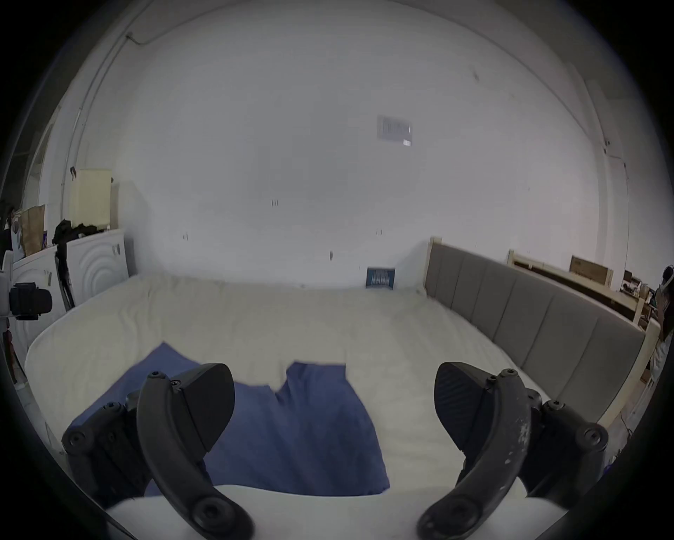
Is the separation between the point at (345, 333) and the camera under 100 cm? (yes/no) yes
Which is closest to the camera between the point at (433, 368) and the point at (402, 297)? That's the point at (433, 368).
How far back from the lens is the point at (244, 322)? It's about 67.6 cm away.
Find the distance between the point at (369, 176) and the camera. Approximately 105.2 cm.
Does the point at (292, 171) lie beyond 200 cm of the camera? (yes/no) no
Tell me if the point at (504, 194) is nearer to the camera than 200 cm. (yes/no) yes
